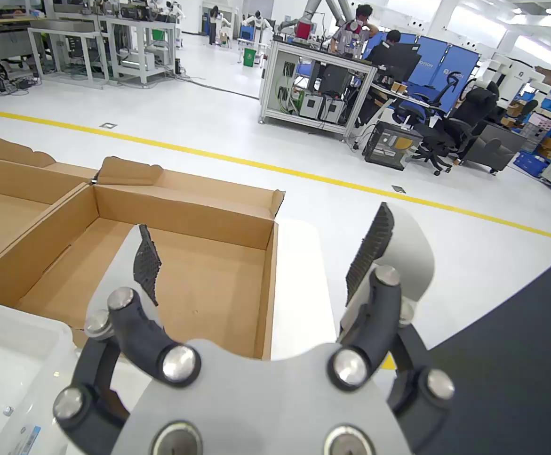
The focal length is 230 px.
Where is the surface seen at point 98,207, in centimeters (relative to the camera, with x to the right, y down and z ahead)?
(-31.4, -3.3, 37.9)

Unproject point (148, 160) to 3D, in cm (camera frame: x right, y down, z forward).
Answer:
(-105.2, -54.3, 176.9)

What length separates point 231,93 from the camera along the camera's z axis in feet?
11.62

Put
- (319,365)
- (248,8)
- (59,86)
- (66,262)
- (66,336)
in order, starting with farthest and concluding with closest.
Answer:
(248,8), (59,86), (66,262), (66,336), (319,365)

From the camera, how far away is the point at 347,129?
114.15 inches

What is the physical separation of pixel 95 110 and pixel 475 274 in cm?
379.0

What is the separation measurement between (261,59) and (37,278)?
6.90 metres

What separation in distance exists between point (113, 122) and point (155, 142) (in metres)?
0.58

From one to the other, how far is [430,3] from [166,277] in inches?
327.46

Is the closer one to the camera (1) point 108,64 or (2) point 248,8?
(1) point 108,64

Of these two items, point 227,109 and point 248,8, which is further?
point 248,8

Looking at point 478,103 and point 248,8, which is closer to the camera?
point 478,103

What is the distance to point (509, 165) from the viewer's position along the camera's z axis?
163.40 inches

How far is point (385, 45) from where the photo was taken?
94.13 inches

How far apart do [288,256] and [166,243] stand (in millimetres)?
212

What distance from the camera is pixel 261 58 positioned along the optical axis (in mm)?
5555

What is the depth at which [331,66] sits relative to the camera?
2.79 metres

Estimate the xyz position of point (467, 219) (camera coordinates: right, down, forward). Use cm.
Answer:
(185.7, -6.9, 218.1)

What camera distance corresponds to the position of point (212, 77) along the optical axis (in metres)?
4.05

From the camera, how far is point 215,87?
142.04 inches

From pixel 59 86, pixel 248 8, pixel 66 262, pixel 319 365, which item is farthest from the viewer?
pixel 248 8

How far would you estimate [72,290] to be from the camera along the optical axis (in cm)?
28.9

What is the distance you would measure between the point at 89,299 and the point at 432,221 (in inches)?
93.79
